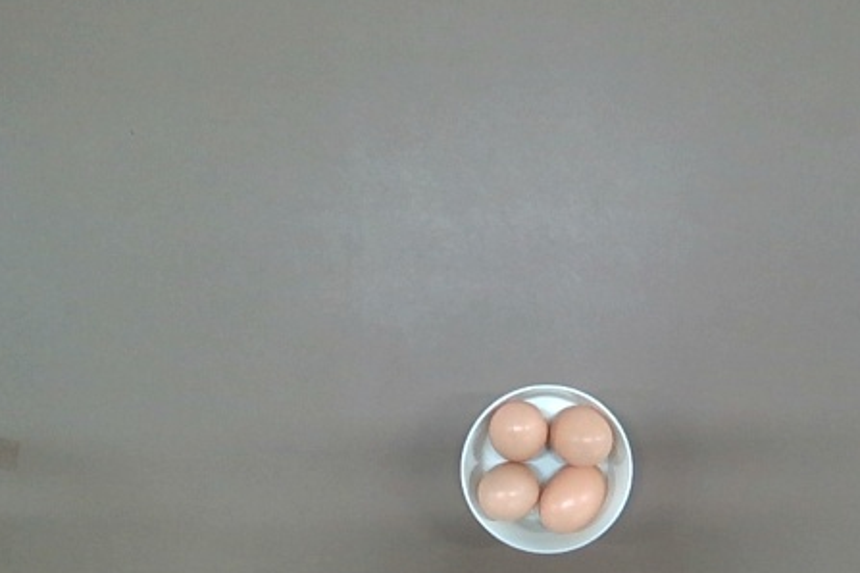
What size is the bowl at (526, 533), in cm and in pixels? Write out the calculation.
True span ≈ 12.1 cm
Edge pixels: (460, 469), (632, 469)
Apparent span = 632 − 460 = 172 px
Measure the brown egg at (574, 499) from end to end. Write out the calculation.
True span ≈ 4.6 cm
Edge pixels: (574, 466), (574, 531)
Apparent span = 531 − 466 = 65 px
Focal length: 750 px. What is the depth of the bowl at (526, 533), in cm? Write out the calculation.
Distance = focal length × true span / apparent span = 750 × 12.1 / 172 = 52.8 cm
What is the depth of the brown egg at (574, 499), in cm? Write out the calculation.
Distance = focal length × true span / apparent span = 750 × 4.6 / 65 = 53.1 cm
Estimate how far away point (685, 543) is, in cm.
57.4
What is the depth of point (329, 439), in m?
0.563
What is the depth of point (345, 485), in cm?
56.6
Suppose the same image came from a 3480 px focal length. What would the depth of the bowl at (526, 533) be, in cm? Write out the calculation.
Distance = focal length × true span / apparent span = 3480 × 12.1 / 172 = 244.8 cm
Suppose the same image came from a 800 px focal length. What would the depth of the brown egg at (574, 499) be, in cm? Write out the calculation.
Distance = focal length × true span / apparent span = 800 × 4.6 / 65 = 56.6 cm
